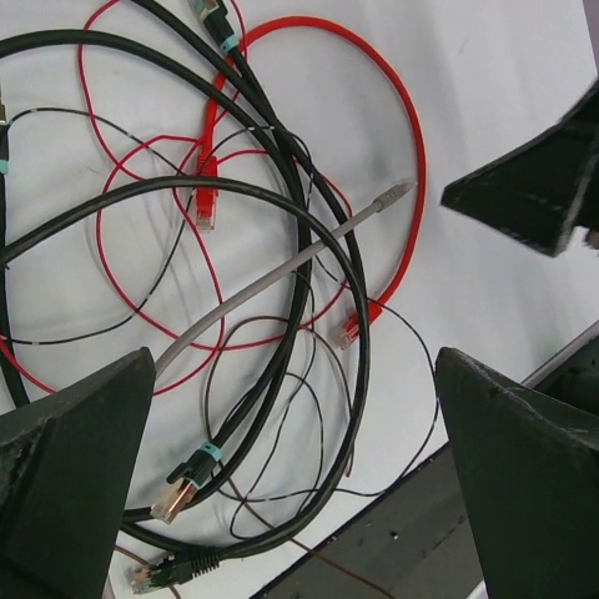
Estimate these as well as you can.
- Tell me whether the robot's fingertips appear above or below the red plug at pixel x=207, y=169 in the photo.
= below
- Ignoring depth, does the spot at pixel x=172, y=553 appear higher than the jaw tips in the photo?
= no
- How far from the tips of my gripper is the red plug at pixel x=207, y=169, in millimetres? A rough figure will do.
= 164
